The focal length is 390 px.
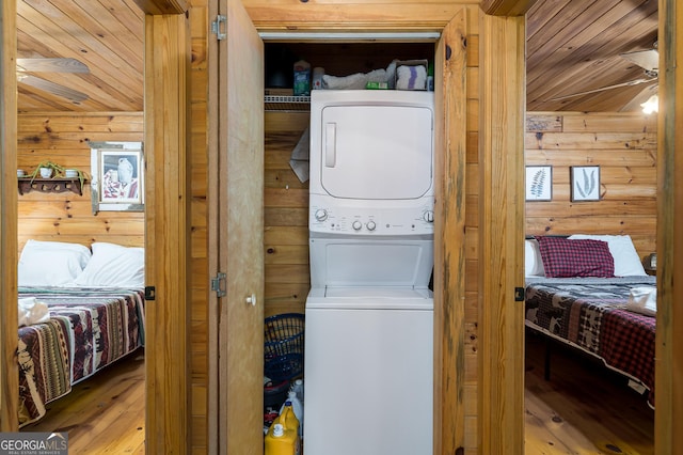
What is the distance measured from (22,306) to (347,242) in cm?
184

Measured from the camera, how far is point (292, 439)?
1.81m

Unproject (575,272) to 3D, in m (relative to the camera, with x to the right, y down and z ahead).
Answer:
(2.07, 0.40, 3.47)

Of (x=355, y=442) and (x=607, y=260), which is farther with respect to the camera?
(x=607, y=260)

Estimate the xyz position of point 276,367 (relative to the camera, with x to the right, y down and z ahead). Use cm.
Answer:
(-35, 76, 214)

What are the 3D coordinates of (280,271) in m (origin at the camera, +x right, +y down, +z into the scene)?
(-0.37, 0.27, 2.38)

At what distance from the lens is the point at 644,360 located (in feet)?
6.57

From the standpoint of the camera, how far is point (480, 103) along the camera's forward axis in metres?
1.50

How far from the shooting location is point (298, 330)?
92.0 inches

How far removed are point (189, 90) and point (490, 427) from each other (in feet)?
5.50

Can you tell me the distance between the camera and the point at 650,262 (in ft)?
12.7

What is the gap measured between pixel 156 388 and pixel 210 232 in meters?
0.65

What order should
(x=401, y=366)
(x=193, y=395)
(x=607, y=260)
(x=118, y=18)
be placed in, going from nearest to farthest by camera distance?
(x=193, y=395) → (x=401, y=366) → (x=118, y=18) → (x=607, y=260)

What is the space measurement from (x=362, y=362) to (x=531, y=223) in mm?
2802

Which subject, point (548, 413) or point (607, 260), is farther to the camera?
point (607, 260)

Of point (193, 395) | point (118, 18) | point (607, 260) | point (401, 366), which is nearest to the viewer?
point (193, 395)

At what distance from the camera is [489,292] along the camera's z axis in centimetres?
146

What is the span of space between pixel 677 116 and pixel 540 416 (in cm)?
231

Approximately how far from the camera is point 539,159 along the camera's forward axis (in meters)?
3.85

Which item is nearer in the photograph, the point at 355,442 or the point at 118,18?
the point at 355,442

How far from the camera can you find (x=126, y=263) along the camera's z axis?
3.51 metres

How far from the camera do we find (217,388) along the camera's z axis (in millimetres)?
1222

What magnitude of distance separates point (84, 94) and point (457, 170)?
9.94 feet
